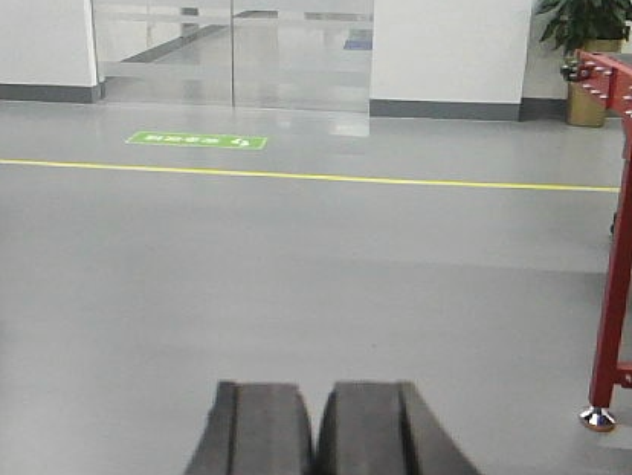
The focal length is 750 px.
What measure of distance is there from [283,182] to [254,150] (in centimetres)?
57.6

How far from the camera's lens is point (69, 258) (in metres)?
2.536

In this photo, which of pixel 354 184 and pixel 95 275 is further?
pixel 354 184

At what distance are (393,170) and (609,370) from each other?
209.7 centimetres

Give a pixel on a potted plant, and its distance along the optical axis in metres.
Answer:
(596, 5), 4.316 metres

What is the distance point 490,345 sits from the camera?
2037 mm

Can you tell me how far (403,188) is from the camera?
3.367 metres

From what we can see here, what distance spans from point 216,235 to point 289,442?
268.5 cm

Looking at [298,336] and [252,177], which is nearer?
[298,336]

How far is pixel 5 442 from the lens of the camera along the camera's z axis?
5.265ft

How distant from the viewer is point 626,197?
61.88 inches

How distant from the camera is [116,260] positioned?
8.301 feet

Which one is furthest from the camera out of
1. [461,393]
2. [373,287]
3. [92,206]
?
[92,206]

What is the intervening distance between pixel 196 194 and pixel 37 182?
0.729m

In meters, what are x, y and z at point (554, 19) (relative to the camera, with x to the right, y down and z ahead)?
(1.438, -1.316, 4.539)

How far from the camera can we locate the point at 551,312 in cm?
222.9

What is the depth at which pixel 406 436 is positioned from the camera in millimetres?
99

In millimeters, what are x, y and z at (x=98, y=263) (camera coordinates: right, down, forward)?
(-723, 87, 2514)
